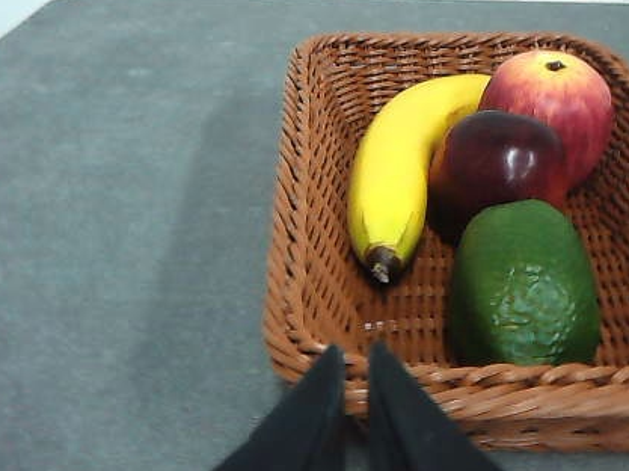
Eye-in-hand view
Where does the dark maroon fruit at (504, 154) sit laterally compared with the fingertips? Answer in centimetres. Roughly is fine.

About 6 centimetres right, I think.

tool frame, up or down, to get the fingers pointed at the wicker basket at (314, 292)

It's down.

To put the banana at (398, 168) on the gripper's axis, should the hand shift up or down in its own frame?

In the gripper's own frame, pointing straight at the banana at (398, 168) requires the gripper to move down.

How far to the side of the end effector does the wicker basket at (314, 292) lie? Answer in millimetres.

Looks like 16 millimetres left.

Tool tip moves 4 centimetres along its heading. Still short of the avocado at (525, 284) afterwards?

Yep

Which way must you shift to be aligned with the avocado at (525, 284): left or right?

right

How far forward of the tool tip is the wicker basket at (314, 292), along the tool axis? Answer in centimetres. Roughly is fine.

It's 11 centimetres.

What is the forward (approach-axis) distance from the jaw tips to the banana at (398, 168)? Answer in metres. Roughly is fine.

0.20 metres more.

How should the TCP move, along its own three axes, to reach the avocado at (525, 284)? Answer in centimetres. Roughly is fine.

You'd move 6 centimetres right, 4 centimetres down and 11 centimetres forward.

